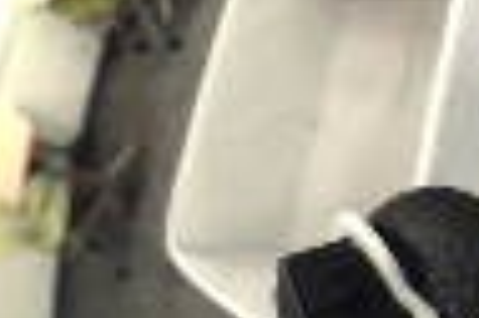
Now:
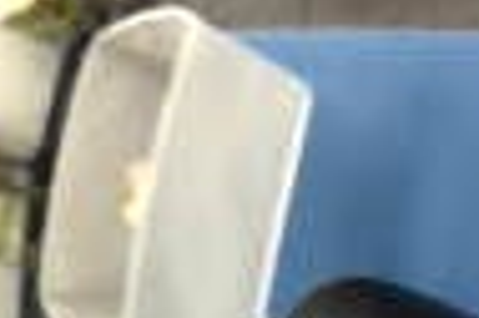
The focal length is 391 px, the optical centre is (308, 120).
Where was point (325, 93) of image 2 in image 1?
out of view
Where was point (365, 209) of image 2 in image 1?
out of view
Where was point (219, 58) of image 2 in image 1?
out of view
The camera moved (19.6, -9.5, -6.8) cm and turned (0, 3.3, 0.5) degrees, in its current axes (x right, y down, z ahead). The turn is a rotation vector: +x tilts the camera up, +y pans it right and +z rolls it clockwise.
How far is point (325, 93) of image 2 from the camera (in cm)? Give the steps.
Same point in image 1: out of view, so can't triangulate
Depth ≈ 41.4 cm
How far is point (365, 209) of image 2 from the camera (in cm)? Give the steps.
Same point in image 1: out of view, so can't triangulate
Depth ≈ 35.7 cm
